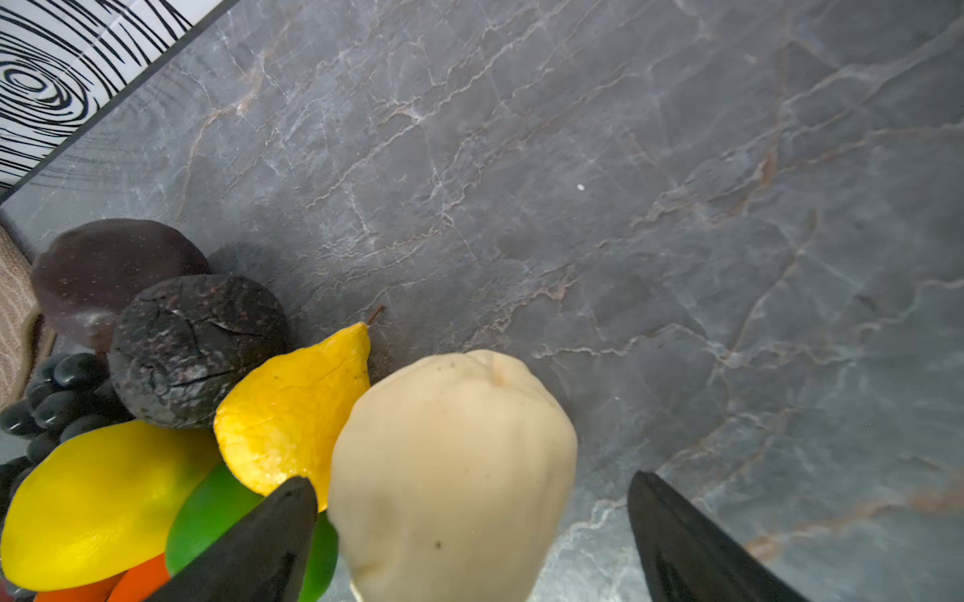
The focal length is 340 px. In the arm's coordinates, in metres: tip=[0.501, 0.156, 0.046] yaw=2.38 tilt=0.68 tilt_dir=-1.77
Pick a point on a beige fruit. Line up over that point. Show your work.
Beige fruit: pixel (443, 427)
Spot straight below the gripper: (467, 490)
Error right in the image: about 0.004 m
Error up in the image: about 0.022 m
Image right, in the arm's axes = (cos(yaw), sin(yaw)) = (cos(2.38), sin(2.38)) = (-0.724, 0.690)
Image up, in the arm's axes = (-sin(yaw), cos(yaw)) = (-0.690, -0.724)
Move = error right * image right + error up * image up = 0.004 * (-0.724, 0.690) + 0.022 * (-0.690, -0.724) = (-0.018, -0.013) m
New position = tip + move = (0.501, 0.156) + (-0.018, -0.013) = (0.483, 0.143) m
Length of the move = sqrt((-0.018)^2 + (-0.013)^2) = 0.022 m
Lined up to begin with (within 0.02 m)? 0.022 >= 0.02, so no
